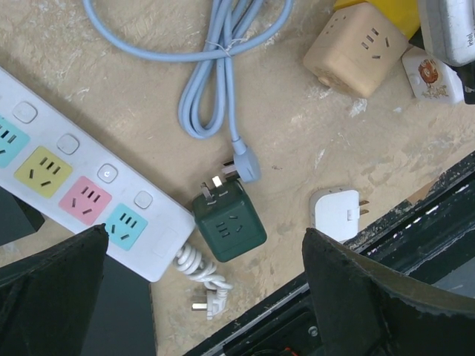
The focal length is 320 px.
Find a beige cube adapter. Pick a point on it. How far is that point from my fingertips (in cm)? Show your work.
Where the fingertips would meet: pixel (205, 233), depth ≈ 14.8 cm
Beige cube adapter: pixel (358, 48), depth ≈ 25.9 cm
Ahead = object depth − fingertip depth = 25.9 − 14.8 = 11.1 cm
Right of the fingertips ≈ 11.9 cm
Down from the fingertips ≈ -13.2 cm
Straight-line distance = √(ahead² + right² + down²) = √(11.1² + 11.9² + (-13.2)²) = 21.0 cm
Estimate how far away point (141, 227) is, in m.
0.31
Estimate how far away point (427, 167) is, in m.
0.38
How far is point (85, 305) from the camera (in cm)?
12.1
